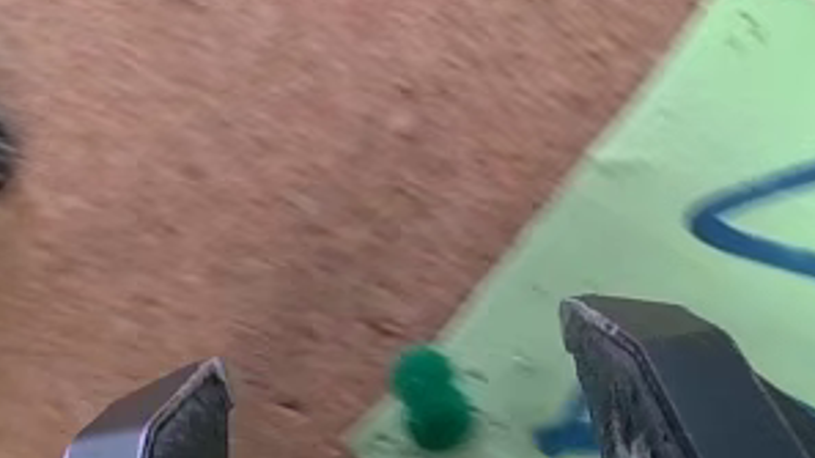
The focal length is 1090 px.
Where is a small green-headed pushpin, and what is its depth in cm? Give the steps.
Pixel: (437, 410)
Opposite edges: (409, 352), (451, 448)
Apparent size = √((451 - 409)² + (448 - 352)²) = 105 px
Physical size ≈ 1.2 cm
Distance from the camera = focal length × physical size / apparent size = 1090 × 1.2 / 105 = 12.5 cm
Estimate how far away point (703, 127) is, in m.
0.140
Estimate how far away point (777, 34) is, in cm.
14.6
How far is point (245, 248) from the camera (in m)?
0.142
